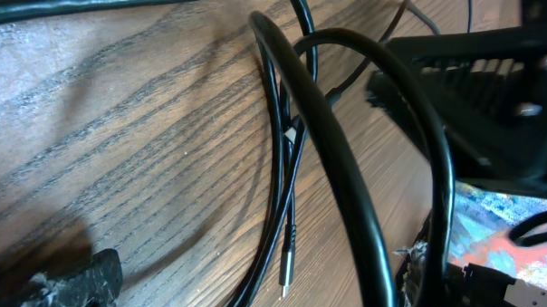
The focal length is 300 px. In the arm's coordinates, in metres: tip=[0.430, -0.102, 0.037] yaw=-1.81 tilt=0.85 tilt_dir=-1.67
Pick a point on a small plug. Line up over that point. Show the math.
Small plug: at (288, 249)
Spot straight below the gripper: (182, 216)
Error right in the image: about 0.064 m
Error up in the image: about -0.047 m
Image right, in the arm's axes = (cos(yaw), sin(yaw)) = (cos(-1.81), sin(-1.81)) = (-0.237, -0.972)
Image up, in the arm's axes = (-sin(yaw), cos(yaw)) = (0.972, -0.237)
Move = error right * image right + error up * image up = 0.064 * (-0.237, -0.972) + (-0.047) * (0.972, -0.237) = (-0.061, -0.051) m
Target = tip + move = (0.430, -0.102) + (-0.061, -0.051) = (0.369, -0.153) m
Distance to move = sqrt((-0.061)^2 + (-0.051)^2) = 0.080 m
Lined up before moving (within 0.02 m)? 0.080 >= 0.02, so no
